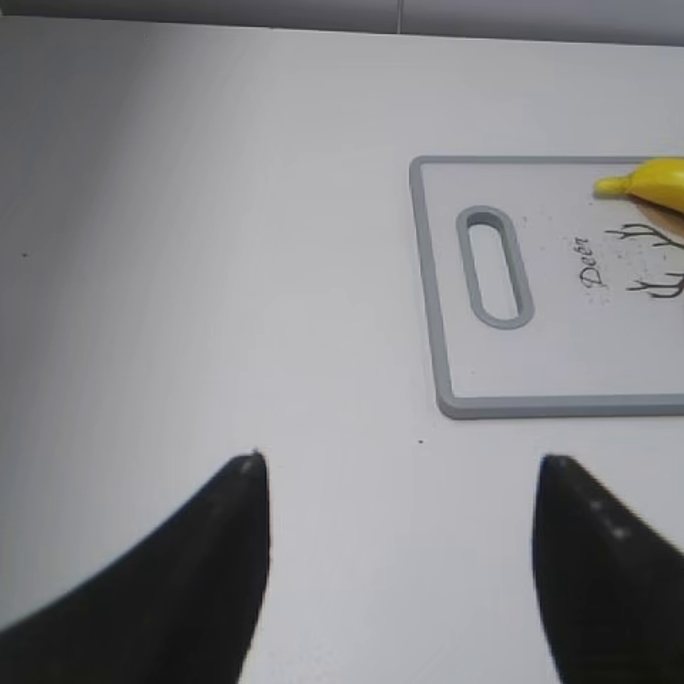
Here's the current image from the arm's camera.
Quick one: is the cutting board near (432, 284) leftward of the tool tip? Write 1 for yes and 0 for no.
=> 0
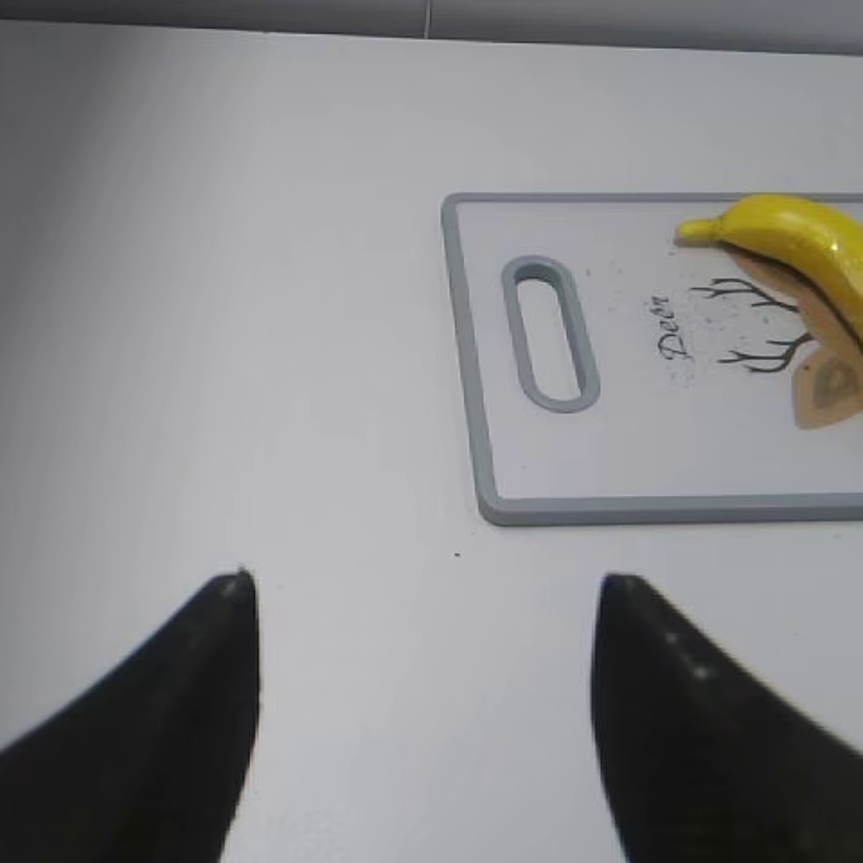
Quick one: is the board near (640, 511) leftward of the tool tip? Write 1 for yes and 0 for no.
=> 0
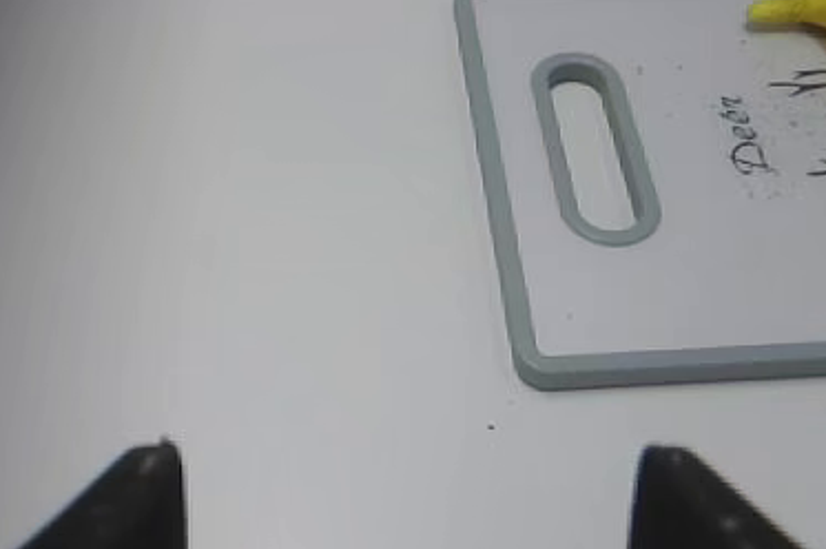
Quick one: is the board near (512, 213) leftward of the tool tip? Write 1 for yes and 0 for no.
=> 0
